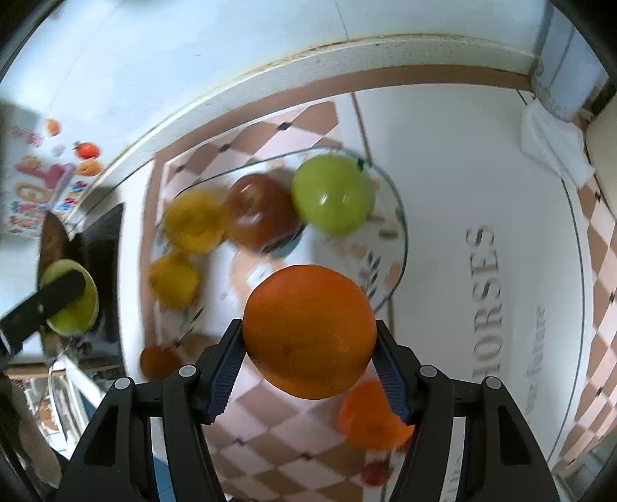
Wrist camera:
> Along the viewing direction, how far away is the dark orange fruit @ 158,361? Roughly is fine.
The distance between the camera and the dark orange fruit @ 158,361 comes out to 9 inches.
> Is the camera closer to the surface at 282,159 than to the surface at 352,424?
nope
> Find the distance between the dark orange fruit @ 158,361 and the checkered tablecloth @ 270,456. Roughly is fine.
A string stretched from the dark orange fruit @ 158,361 to the checkered tablecloth @ 270,456 would measure 7 inches.
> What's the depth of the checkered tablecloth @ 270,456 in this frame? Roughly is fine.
Measured from the camera, the checkered tablecloth @ 270,456 is 8 inches away.
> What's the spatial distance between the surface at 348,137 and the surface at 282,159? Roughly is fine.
distance from the surface at 348,137 to the surface at 282,159 is roughly 3 inches
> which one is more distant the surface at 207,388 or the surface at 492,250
Ranking the surface at 207,388 and the surface at 492,250 by depth, the farther comes out as the surface at 492,250.
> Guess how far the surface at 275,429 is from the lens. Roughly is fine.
The surface at 275,429 has a depth from the camera of 8 inches.
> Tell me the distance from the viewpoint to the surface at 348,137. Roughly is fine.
As far as I can tell, the surface at 348,137 is 8 inches from the camera.
